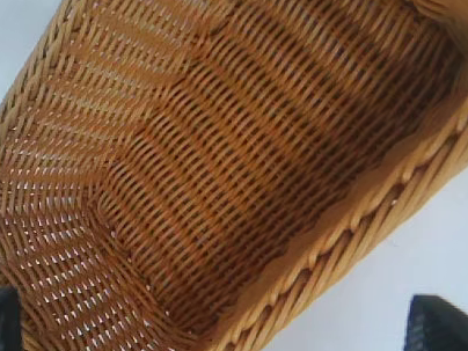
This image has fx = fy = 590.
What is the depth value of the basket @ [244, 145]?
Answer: 12.7 inches
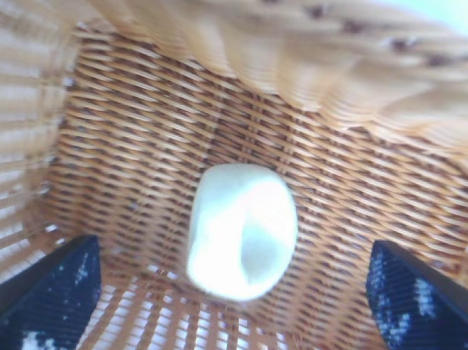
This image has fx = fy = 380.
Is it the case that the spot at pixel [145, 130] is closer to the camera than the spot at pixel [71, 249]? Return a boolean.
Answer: false
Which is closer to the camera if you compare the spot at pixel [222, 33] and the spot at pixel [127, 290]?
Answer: the spot at pixel [222, 33]
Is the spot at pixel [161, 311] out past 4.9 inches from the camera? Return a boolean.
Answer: true
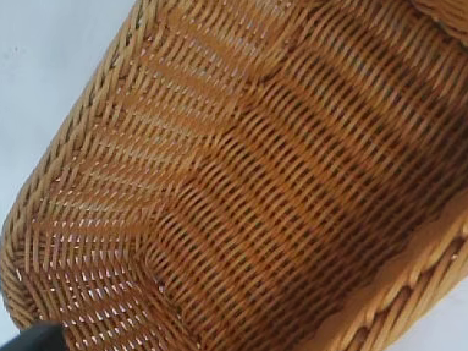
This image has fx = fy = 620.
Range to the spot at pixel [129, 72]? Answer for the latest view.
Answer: 11.8 inches
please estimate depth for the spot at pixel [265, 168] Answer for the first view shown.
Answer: 12.4 inches
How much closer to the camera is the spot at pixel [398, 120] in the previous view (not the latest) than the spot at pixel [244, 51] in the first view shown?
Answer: 6.4 inches
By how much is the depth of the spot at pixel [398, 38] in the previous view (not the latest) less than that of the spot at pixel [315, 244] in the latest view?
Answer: 8.3 inches
